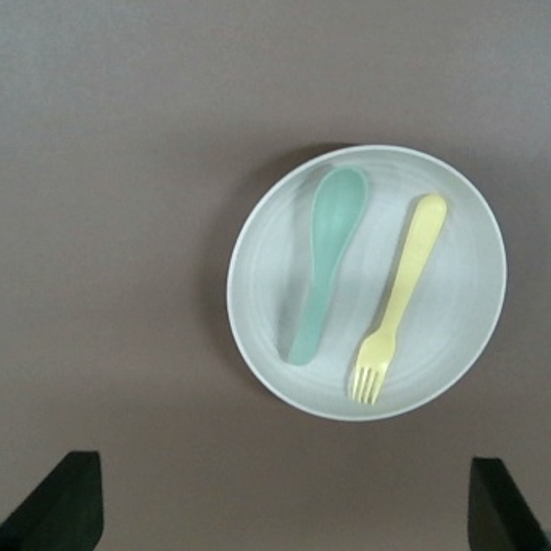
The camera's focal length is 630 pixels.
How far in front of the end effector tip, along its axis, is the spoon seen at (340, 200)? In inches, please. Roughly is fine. Approximately 10 inches.
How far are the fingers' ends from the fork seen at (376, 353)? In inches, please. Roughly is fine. Close to 12 inches.
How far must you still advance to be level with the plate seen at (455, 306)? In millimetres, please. Close to 308 millimetres.
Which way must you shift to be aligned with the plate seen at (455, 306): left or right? That's right.
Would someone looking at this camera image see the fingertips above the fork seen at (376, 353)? No.
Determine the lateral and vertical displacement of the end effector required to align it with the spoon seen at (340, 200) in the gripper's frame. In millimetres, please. It's 20 millimetres to the right and 77 millimetres up in the gripper's frame.
